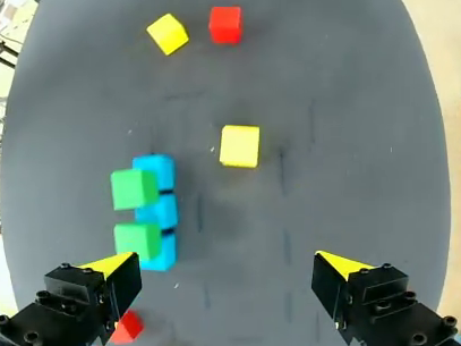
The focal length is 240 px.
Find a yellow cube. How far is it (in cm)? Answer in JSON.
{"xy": [240, 145], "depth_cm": 20.2}
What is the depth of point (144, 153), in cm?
24.1
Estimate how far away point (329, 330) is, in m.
0.209
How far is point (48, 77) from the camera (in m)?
0.267
